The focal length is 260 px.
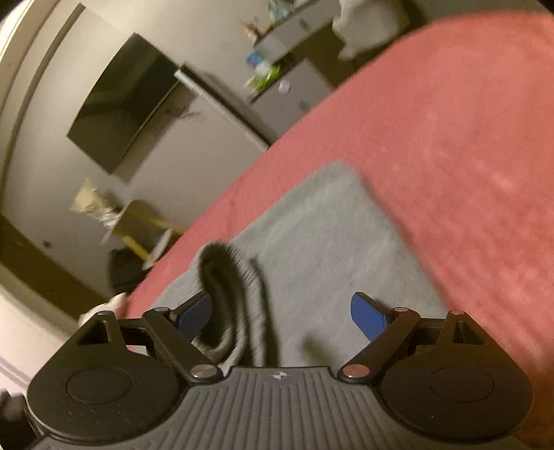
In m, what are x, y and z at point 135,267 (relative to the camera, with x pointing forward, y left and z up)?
(1.877, 1.194, -0.220)

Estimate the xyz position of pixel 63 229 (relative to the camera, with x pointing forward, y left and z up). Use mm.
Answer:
(1881, 2132, 104)

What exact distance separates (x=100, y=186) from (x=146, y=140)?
59.1 cm

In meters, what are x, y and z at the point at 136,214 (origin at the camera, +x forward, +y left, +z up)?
(1.874, 1.174, 0.203)

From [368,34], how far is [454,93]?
1024 millimetres

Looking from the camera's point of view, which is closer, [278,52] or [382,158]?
[382,158]

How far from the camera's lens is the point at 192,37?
4.008 ft

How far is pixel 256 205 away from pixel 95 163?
1.944 m

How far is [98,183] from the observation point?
1.736m

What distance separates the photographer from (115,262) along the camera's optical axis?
6.208ft

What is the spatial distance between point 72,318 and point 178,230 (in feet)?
6.281

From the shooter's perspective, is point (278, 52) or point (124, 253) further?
point (124, 253)

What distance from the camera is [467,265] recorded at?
0.526 ft

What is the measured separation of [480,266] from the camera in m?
0.151

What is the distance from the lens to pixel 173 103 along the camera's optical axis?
5.003 feet

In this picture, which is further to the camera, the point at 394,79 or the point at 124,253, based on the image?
the point at 124,253

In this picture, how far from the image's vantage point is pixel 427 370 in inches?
2.12

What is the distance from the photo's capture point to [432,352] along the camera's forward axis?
6.1 cm

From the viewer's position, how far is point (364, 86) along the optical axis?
45.6 centimetres

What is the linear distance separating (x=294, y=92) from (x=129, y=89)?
1131 mm

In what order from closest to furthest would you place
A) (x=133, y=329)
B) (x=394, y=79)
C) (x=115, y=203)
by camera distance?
(x=133, y=329)
(x=394, y=79)
(x=115, y=203)

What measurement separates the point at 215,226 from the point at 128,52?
1620 millimetres

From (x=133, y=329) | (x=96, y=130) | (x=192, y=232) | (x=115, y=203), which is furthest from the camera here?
(x=115, y=203)
